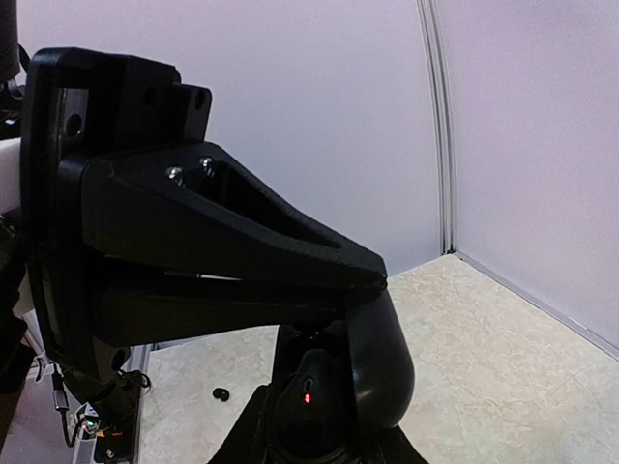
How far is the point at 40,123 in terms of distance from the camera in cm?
6.0

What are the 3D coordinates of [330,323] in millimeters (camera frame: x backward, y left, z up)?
(-87, -5, -25)

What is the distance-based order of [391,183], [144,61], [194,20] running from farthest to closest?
[391,183], [194,20], [144,61]

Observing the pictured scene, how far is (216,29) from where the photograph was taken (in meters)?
0.487

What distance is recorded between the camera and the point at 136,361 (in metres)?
0.560

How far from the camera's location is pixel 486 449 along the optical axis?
0.298 m

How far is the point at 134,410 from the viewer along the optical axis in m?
0.428

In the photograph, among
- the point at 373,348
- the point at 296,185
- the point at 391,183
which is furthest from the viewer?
the point at 391,183

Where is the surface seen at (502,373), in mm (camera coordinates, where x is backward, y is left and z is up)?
(-395, -279, -208)

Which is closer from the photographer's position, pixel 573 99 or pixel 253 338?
pixel 573 99

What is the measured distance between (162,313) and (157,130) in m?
0.063

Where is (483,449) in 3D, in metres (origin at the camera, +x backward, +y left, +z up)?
(-0.298, -0.207, -0.263)

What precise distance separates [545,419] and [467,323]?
9.00 inches

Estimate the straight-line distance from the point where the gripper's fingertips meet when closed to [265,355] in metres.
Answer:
0.484

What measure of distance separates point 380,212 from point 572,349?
47.4 centimetres

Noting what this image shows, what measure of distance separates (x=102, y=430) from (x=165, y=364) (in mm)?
185

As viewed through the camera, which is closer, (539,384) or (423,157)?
(539,384)

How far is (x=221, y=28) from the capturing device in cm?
48.8

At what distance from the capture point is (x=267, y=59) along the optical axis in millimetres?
532

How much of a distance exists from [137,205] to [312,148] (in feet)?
1.881

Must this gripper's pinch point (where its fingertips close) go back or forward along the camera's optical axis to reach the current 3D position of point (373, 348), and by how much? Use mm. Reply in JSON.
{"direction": "back", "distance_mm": 29}

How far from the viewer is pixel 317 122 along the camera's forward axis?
0.601m

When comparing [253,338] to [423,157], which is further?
[423,157]

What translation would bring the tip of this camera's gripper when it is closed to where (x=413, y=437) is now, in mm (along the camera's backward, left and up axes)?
(-251, -127, -206)

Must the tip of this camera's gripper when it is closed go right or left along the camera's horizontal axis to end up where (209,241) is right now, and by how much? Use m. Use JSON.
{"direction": "left", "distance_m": 0.023}

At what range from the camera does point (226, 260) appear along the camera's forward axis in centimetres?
7.1

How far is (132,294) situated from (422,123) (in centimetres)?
71.0
